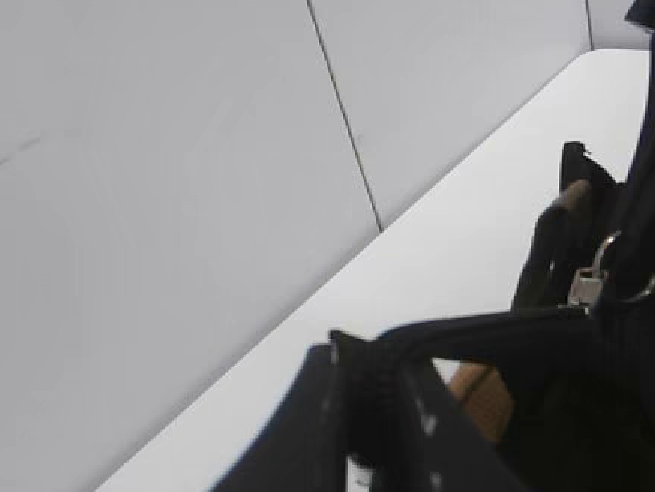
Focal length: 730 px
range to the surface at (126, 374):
22.6 inches
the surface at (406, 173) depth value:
29.5 inches
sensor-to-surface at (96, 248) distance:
21.1 inches
